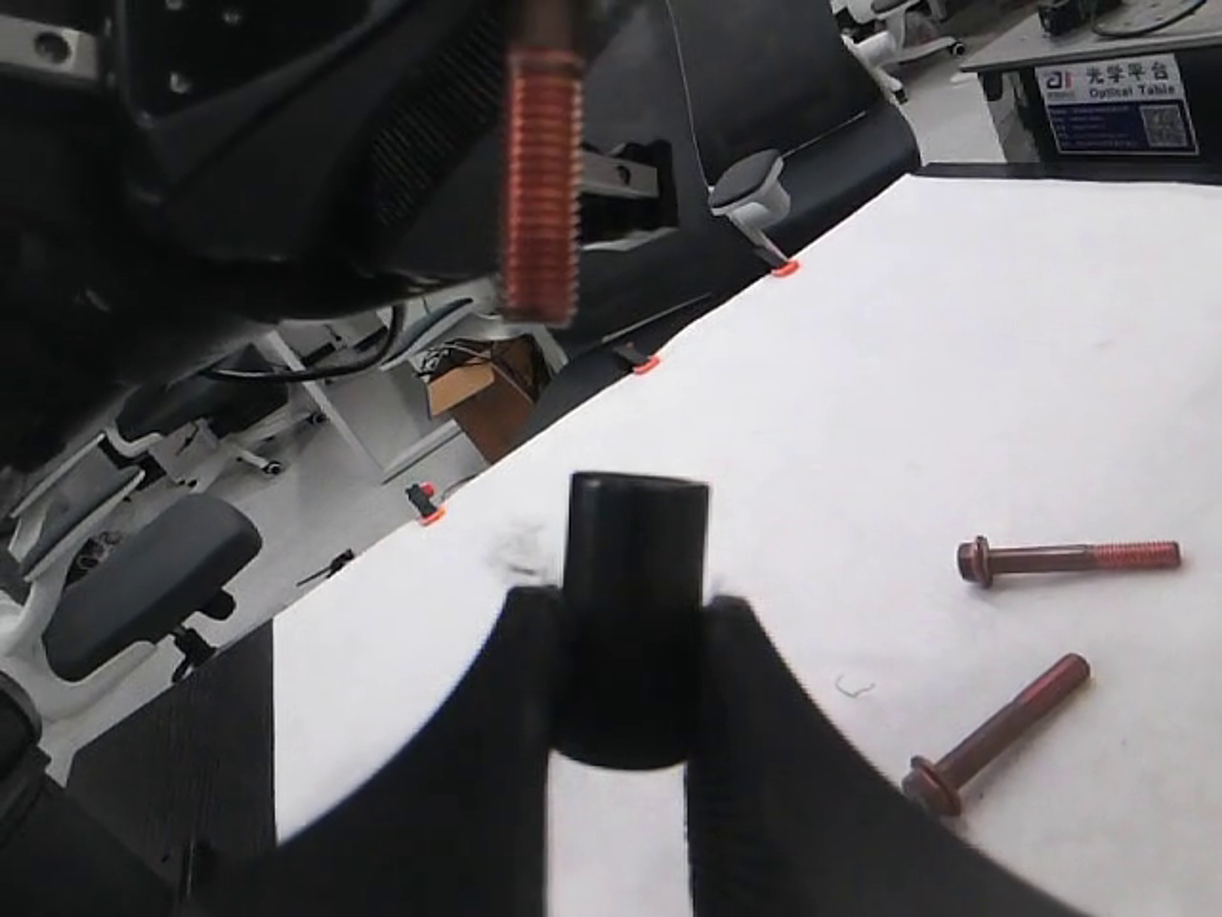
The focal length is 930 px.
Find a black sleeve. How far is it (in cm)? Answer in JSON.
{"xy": [638, 612], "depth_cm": 10.8}
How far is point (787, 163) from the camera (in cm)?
200.8
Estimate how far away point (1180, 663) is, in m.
0.301
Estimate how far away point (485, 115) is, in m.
0.123
